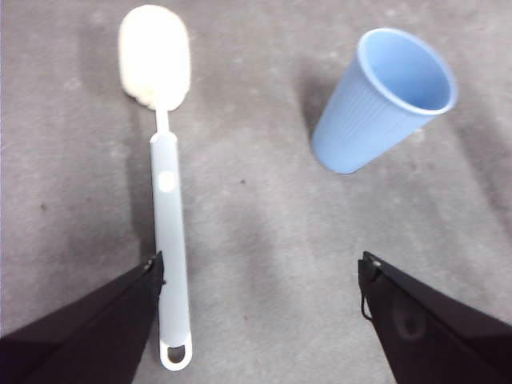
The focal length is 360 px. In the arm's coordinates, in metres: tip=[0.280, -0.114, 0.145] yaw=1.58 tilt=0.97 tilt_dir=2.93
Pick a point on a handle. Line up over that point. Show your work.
Handle: pixel (173, 304)
Where the gripper would land: (199, 338)
Offset right in the image ~ -0.021 m
Offset up in the image ~ 0.016 m
Image right, in the arm's axes = (cos(yaw), sin(yaw)) = (cos(1.58), sin(1.58)) = (-0.009, 1.000)
Image up, in the arm's axes = (-sin(yaw), cos(yaw)) = (-1.000, -0.009)
Move = offset right * image right + offset up * image up = -0.021 * (-0.009, 1.000) + 0.016 * (-1.000, -0.009) = (-0.016, -0.021) m
Target = tip + move = (0.280, -0.114) + (-0.016, -0.021) = (0.264, -0.135) m
Length of the move = sqrt((-0.016)**2 + (-0.021)**2) = 0.026 m
Lined up before moving (within 0.02 m)? 0.026 >= 0.02, so no
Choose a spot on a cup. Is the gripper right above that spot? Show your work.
Cup: pixel (397, 84)
Where the gripper would land: (199, 338)
Offset right in the image ~ 0.137 m
Offset up in the image ~ 0.198 m
Image right, in the arm's axes = (cos(yaw), sin(yaw)) = (cos(1.58), sin(1.58)) = (-0.009, 1.000)
Image up, in the arm's axes = (-sin(yaw), cos(yaw)) = (-1.000, -0.009)
Move = offset right * image right + offset up * image up = 0.137 * (-0.009, 1.000) + 0.198 * (-1.000, -0.009) = (-0.199, 0.135) m
Target = tip + move = (0.280, -0.114) + (-0.199, 0.135) = (0.081, 0.021) m
Length of the move = sqrt((-0.199)**2 + 0.135**2) = 0.240 m
Lined up (within 0.02 m)? 0.240 >= 0.02, so no
